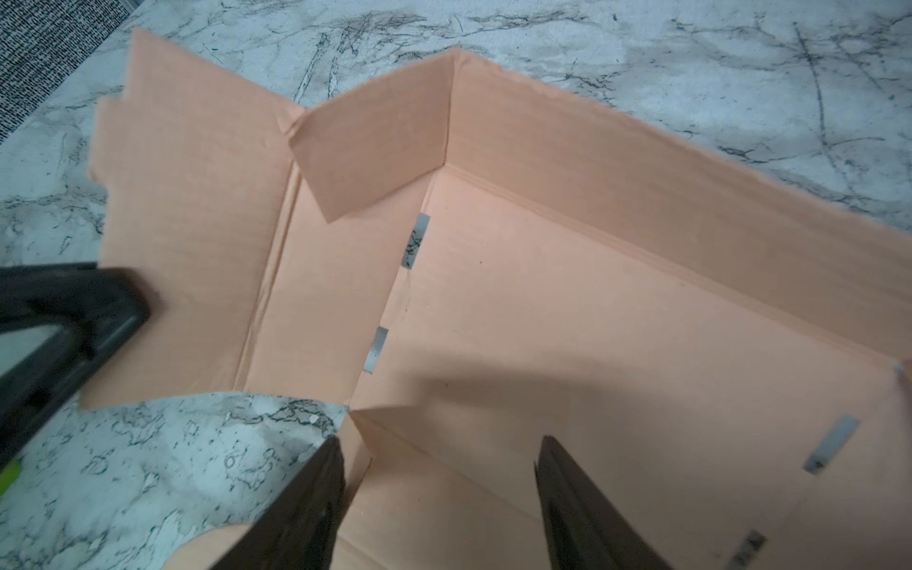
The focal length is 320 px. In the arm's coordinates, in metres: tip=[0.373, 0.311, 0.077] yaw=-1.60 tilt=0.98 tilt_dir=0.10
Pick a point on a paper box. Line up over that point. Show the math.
Paper box: pixel (638, 303)
Where the gripper would land: (457, 456)
Gap right in the image ≈ 0.069 m
Gap up in the image ≈ 0.043 m
Image right, in the arm's axes = (cos(yaw), sin(yaw)) = (cos(-1.60), sin(-1.60)) = (-0.029, -1.000)
Image up, in the arm's axes = (-sin(yaw), cos(yaw)) = (1.000, -0.029)
Move = gap right × image right + gap up × image up = 0.069 × (-0.029, -1.000) + 0.043 × (1.000, -0.029) = (0.041, -0.070) m
Goal = tip + move = (0.373, 0.311) + (0.041, -0.070) = (0.414, 0.241) m
Distance to move = √(0.041² + (-0.070)²) = 0.081 m
Lined up already (within 0.02 m)? 0.081 ≥ 0.02, so no
